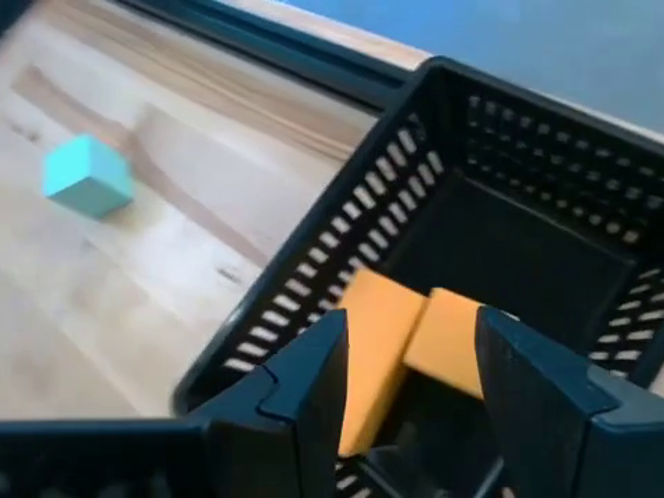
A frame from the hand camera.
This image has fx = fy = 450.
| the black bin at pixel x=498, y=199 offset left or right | 4.4 cm to the right |
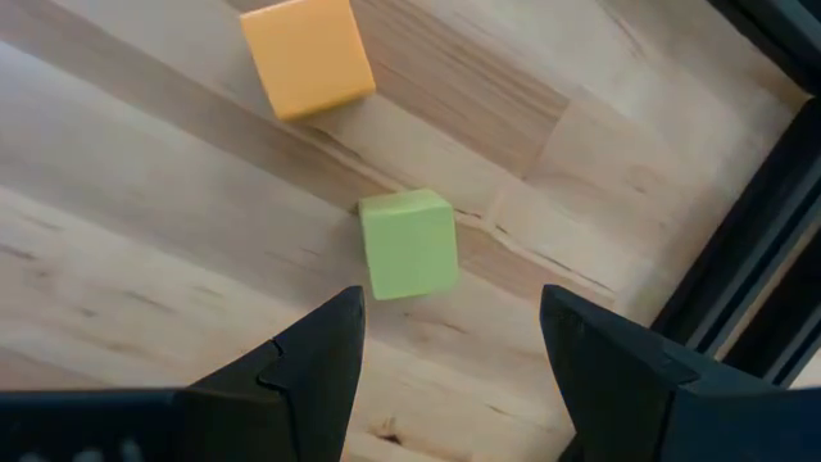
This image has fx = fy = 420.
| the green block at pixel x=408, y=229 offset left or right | 1.4 cm to the left |
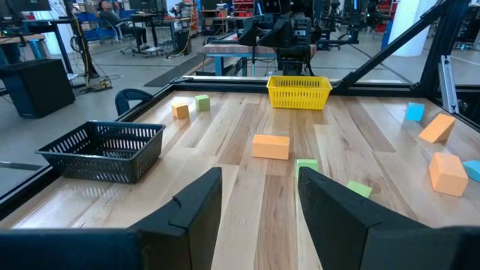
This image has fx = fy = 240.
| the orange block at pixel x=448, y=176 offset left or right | 26.3 cm to the right |
